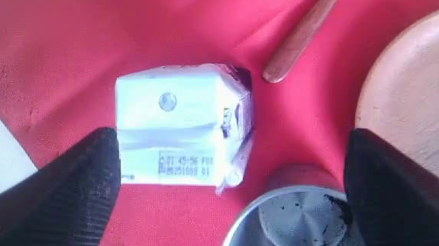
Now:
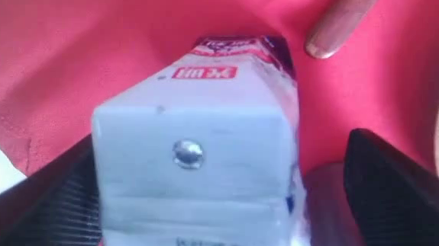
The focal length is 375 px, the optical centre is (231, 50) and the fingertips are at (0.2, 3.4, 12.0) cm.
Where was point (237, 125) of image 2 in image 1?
[195, 83]
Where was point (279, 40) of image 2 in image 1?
[243, 69]
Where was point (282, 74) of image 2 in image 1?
[238, 83]
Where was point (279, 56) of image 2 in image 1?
[239, 76]
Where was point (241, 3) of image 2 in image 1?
[217, 46]
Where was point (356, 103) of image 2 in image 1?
[300, 115]
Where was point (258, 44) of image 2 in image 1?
[223, 65]
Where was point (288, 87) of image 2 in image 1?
[239, 86]
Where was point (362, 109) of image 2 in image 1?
[304, 119]
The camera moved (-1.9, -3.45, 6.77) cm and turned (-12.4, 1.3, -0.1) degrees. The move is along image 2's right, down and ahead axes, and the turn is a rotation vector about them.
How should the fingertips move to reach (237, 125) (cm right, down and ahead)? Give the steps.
Match in image 1: (195, 83)
Lens distortion: small
With the camera's turn undone = (195, 83) rotated by (12.4, -1.3, 0.1) degrees = (186, 1)
Shift in y = 1 − 125 = -124 px
Pixels from centre = 1 − 50 = -49 px
Depth = (focal length × move down − pixels from centre × move ahead) / shift = (375 × (-3.45) − (-49) × 6.77) / (-124) = (-1293.75 − (-331.73)) / (-124) = -962.02 / (-124) = 7.8 cm
Right of the camera = (x − centre x) × depth / focal length = (237 − 231) × 7.8 / 375 = 0.1 cm
Down from the camera = (y − centre y) × depth / focal length = (125 − 50) × 7.8 / 375 = 1.6 cm
From the fingertips = (right, down, depth) − fingertips = (0.1, 1.6, 7.8) − (0.2, 3.4, 12.0) = (-0.1, -1.8, -4.2) cm
Between the fingers? no
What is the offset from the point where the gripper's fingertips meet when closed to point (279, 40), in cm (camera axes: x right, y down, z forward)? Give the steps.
Match in image 1: (243, 69)
Lens distortion: small
With the camera's turn undone = (243, 69) rotated by (12.4, -1.3, 0.1) degrees = (235, -13)
Shift in y = -13 − 40 = -53 px
Pixels from centre = -13 − 50 = -63 px
Depth = (focal length × move down − pixels from centre × move ahead) / shift = (375 × (-3.45) − (-63) × 6.77) / (-53) = (-1293.75 − (-426.51)) / (-53) = -867.24 / (-53) = 16.4 cm
Right of the camera = (x − centre x) × depth / focal length = (279 − 231) × 16.4 / 375 = 2.1 cm
Down from the camera = (y − centre y) × depth / focal length = (40 − 50) × 16.4 / 375 = -0.4 cm
From the fingertips = (right, down, depth) − fingertips = (2.1, -0.4, 16.4) − (0.2, 3.4, 12.0) = (1.9, -3.8, 4.4) cm
Between the fingers? no
